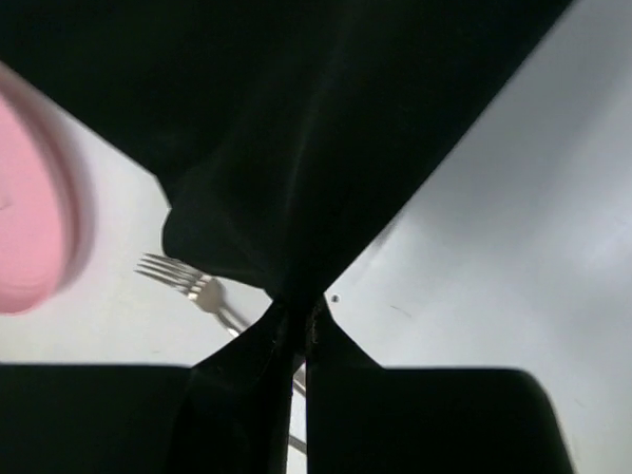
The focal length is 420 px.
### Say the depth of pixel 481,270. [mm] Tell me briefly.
Pixel 481,270 appears at a camera distance of 215 mm.

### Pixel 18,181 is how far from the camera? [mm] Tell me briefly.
Pixel 18,181 appears at a camera distance of 310 mm.

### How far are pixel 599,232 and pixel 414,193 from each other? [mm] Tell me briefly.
A straight line from pixel 599,232 to pixel 414,193 would be 87 mm long.

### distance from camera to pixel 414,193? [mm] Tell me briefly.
From where the picture was taken, pixel 414,193 is about 213 mm away.

